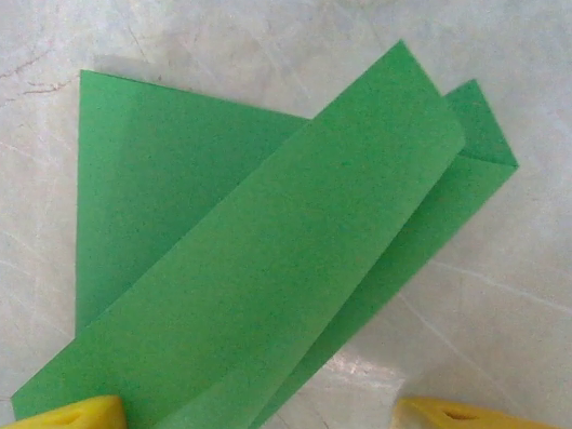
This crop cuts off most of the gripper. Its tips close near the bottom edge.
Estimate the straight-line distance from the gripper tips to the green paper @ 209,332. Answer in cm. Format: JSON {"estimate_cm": 2.9}
